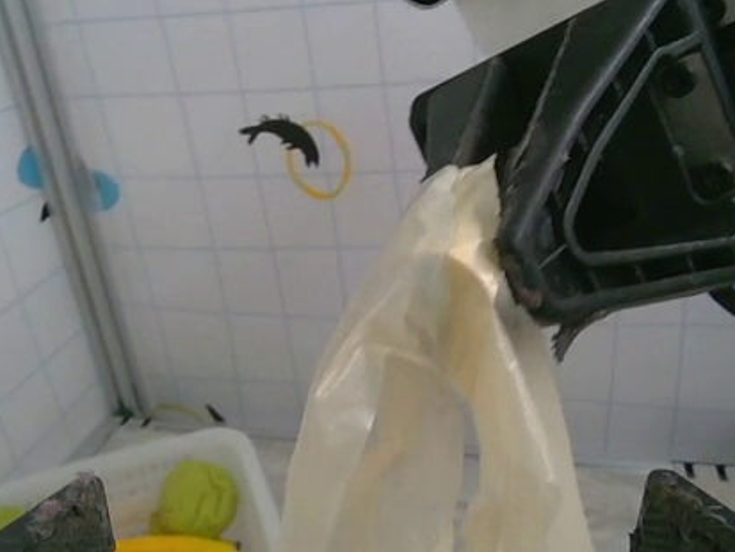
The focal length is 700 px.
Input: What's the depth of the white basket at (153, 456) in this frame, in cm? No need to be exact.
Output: 60 cm
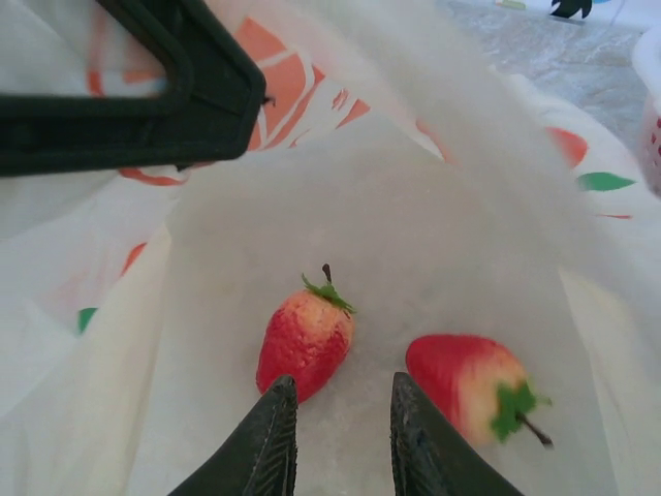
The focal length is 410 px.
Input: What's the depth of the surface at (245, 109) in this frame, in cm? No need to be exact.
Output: 6 cm
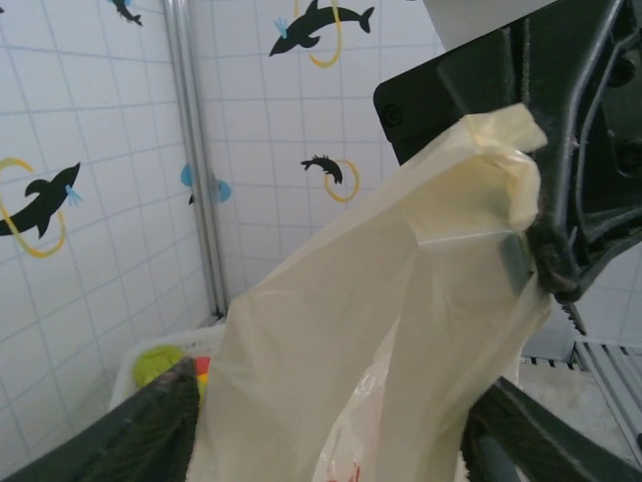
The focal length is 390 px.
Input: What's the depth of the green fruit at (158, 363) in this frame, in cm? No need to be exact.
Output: 54 cm
